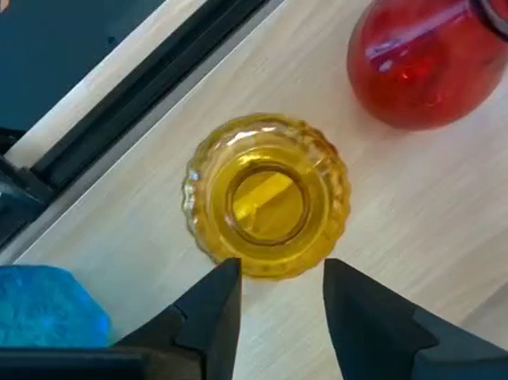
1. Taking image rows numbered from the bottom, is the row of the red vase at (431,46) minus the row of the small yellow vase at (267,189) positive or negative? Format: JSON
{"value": "positive"}
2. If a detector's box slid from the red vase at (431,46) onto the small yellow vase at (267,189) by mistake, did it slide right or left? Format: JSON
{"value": "left"}
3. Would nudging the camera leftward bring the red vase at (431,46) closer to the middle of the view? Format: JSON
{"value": "no"}
